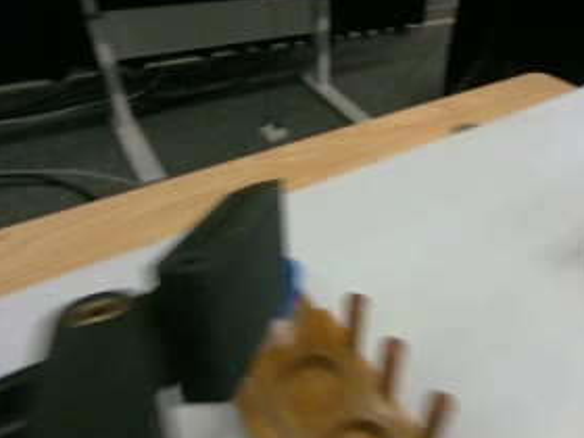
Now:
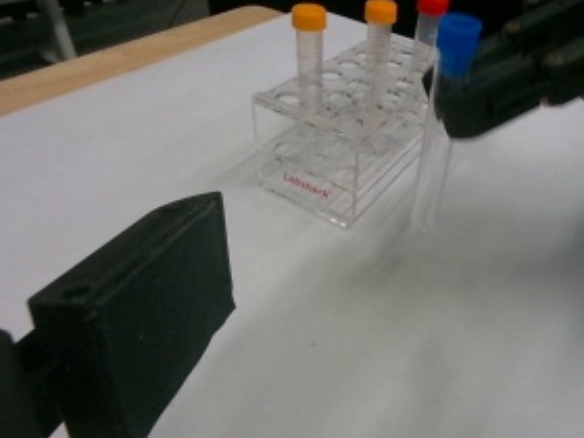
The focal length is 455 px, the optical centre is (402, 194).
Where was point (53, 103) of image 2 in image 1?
[416, 152]
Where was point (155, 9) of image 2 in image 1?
[389, 46]
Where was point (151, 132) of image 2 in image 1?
[498, 194]
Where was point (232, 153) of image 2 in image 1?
[573, 229]
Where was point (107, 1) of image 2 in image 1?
[352, 35]
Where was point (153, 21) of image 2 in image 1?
[386, 57]
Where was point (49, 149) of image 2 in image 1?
[424, 194]
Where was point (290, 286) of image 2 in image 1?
out of view
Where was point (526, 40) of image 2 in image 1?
out of view
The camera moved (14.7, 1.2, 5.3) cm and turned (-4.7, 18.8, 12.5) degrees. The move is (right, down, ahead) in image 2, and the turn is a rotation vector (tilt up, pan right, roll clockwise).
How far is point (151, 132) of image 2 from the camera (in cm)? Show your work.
In image 1: (498, 194)
Lens distortion: small
Without the rotation = (498, 194) rotated by (4.7, -18.8, -12.5) degrees = (342, 152)
Disparity in x = 342 - 151 = 191 px
Pixels from centre = 342 - 402 = -60 px
Depth = (focal length × move right - pixels from centre × move ahead) / disparity = (455 × 14.7 - (-60) × 5.3) / 191 = (6688.5 - (-318)) / 191 = 7006.5 / 191 = 36.7 cm
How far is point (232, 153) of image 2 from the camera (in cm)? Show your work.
In image 1: (573, 229)
Lens distortion: small
Without the rotation = (573, 229) rotated by (4.7, -18.8, -12.5) degrees = (417, 171)
Disparity in x = 417 - 232 = 185 px
Pixels from centre = 417 - 402 = 15 px
Depth = (focal length × move right - pixels from centre × move ahead) / disparity = (455 × 14.7 - 15 × 5.3) / 185 = (6688.5 - 79.5) / 185 = 6609 / 185 = 35.7 cm
